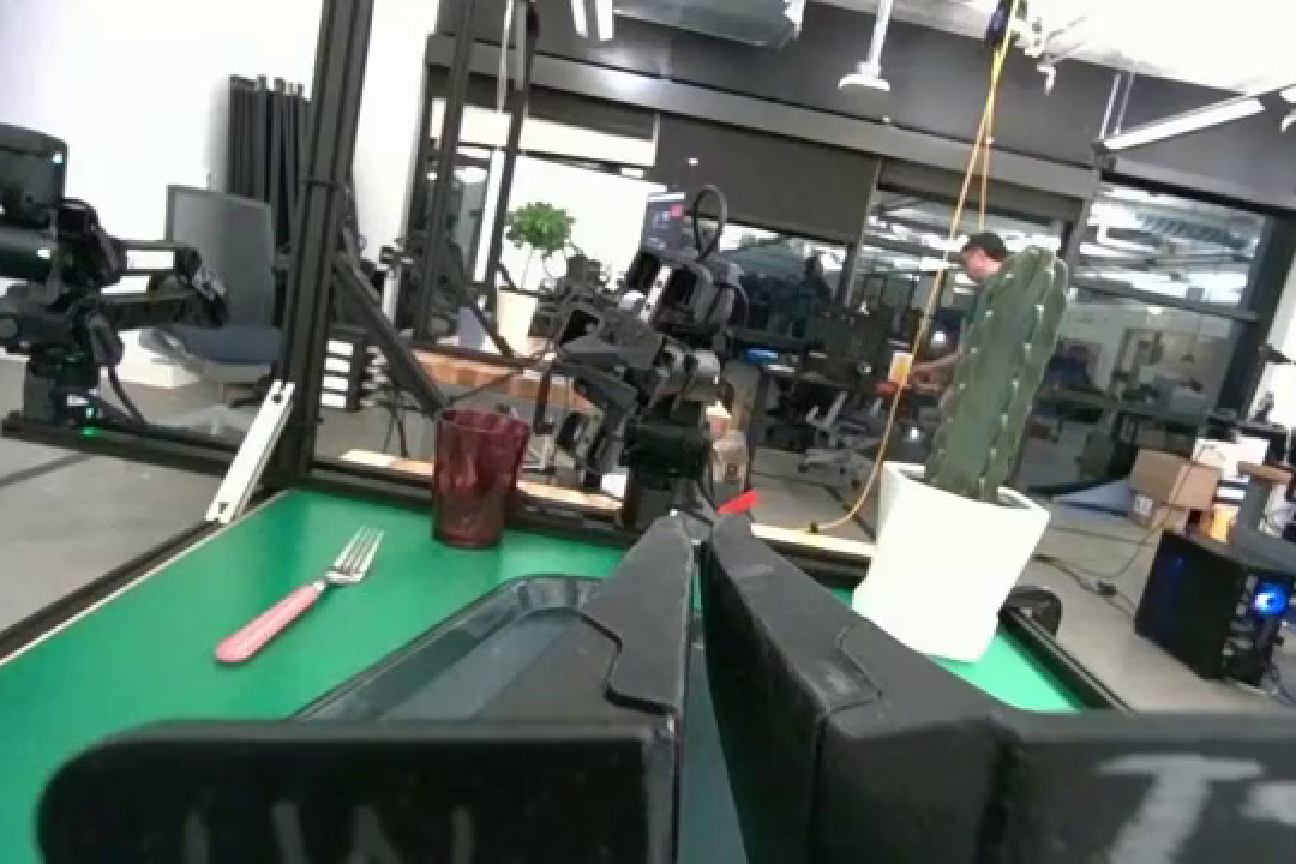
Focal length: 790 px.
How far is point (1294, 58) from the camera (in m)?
4.072
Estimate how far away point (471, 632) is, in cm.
52.5
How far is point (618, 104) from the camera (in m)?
4.993
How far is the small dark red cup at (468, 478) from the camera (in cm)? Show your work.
Physical span ≈ 7.5 cm
Opposite edges: (433, 475), (514, 482)
Apparent span = √((514 − 433)² + (482 − 475)²) = 81 px
Depth = focal length × physical span / apparent span = 790 × 7.5 / 81 = 73.1 cm
